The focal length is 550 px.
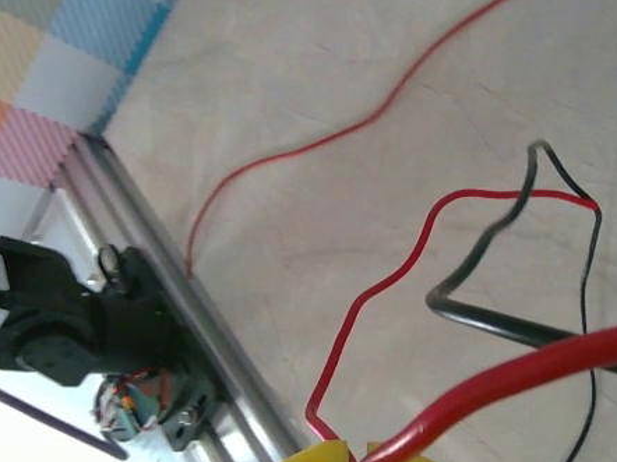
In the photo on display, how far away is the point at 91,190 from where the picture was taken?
62.2 cm

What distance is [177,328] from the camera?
1.498ft

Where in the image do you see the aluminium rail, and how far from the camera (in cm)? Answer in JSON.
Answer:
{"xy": [219, 338], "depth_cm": 43.2}

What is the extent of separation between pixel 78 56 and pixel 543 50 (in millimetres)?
506

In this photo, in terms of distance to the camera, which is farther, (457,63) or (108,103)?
(108,103)

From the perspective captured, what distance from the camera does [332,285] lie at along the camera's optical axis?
372 millimetres

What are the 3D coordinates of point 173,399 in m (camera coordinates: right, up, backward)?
(-0.107, -0.136, -0.439)

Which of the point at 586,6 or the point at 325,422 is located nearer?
the point at 586,6

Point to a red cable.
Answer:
(566,364)

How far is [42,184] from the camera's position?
0.69 meters

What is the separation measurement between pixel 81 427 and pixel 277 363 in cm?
26.2

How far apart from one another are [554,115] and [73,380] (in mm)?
364

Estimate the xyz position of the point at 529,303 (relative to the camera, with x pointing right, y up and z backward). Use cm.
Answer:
(11.8, -3.9, -28.2)

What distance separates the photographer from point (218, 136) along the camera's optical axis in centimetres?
49.5

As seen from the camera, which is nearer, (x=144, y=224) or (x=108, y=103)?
(x=144, y=224)

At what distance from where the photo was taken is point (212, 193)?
481 millimetres

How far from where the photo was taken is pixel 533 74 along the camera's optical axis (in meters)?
0.31

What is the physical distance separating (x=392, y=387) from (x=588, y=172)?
0.537 feet

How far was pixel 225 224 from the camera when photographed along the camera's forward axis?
461 mm

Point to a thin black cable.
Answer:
[585, 281]
